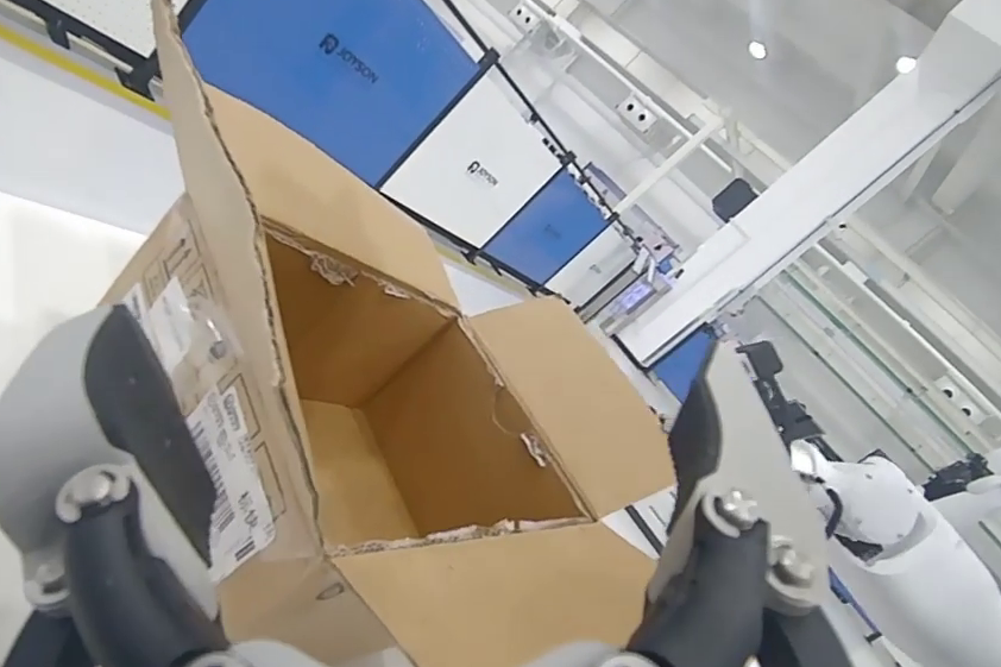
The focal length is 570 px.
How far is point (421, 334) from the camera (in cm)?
57.0
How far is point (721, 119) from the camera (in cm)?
702.0
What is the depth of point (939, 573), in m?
0.494
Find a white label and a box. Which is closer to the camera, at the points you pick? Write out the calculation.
White label: at (244, 517), depth ~ 23.7 cm
Box: at (417, 470), depth ~ 55.8 cm
Comparison: 23.7 < 55.8
Closer to the camera: white label
